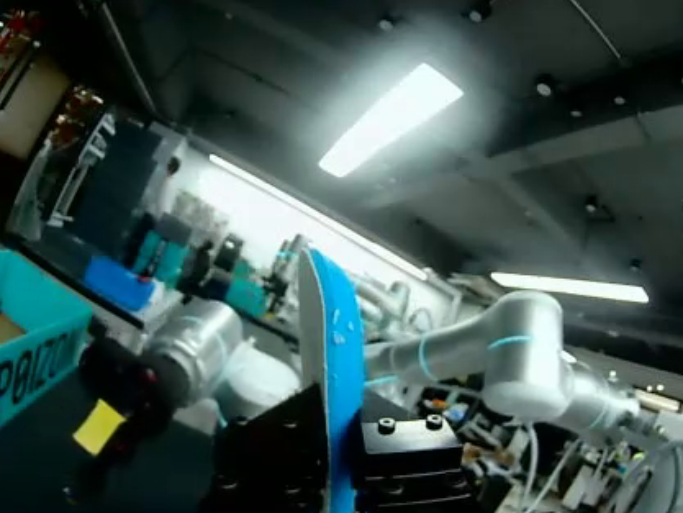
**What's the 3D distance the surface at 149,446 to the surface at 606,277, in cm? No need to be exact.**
447 centimetres

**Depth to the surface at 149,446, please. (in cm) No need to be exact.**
53 centimetres

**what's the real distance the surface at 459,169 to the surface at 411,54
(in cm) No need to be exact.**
109 centimetres

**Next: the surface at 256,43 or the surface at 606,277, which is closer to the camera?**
the surface at 256,43

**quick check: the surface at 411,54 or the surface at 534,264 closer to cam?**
the surface at 411,54

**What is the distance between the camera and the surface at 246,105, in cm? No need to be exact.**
394 centimetres

